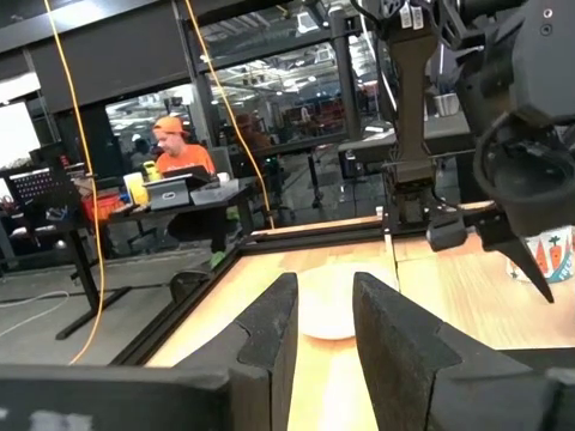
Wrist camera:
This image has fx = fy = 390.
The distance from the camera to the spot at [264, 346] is 0.2 ft.
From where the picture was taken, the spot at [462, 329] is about 1.2 ft away.
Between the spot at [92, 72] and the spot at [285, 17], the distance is 5.9 ft.
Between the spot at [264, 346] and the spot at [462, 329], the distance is 1.1 ft.
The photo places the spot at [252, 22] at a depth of 11.4 ft.
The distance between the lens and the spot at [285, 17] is 11.4 ft.
